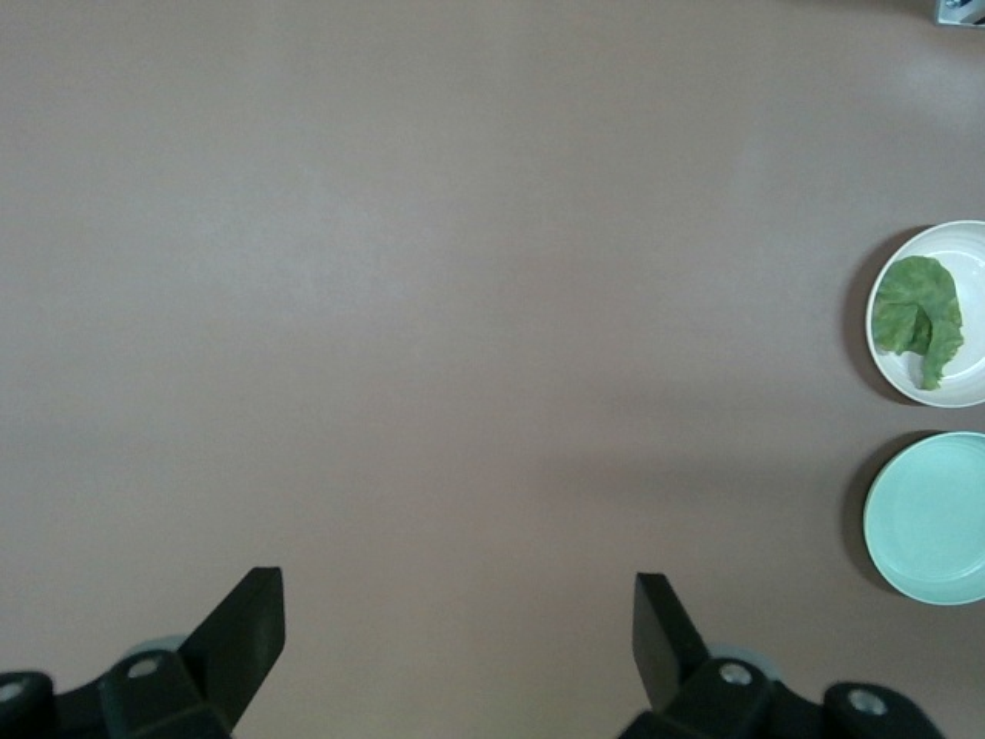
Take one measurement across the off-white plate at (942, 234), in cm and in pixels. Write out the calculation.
Physical size ~ 18.5 cm
Edges: (924, 231), (924, 404)
Size in the image = 404 - 231 = 173 px
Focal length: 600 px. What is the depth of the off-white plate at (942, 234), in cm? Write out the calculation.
Distance from the camera = focal length * physical size / size in the image = 600 * 18.5 / 173 = 64.2 cm
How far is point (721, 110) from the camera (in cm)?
62.8
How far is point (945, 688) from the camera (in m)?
0.698
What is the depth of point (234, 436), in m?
0.661
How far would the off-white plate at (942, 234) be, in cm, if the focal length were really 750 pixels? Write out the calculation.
Distance from the camera = focal length * physical size / size in the image = 750 * 18.5 / 173 = 80.2 cm
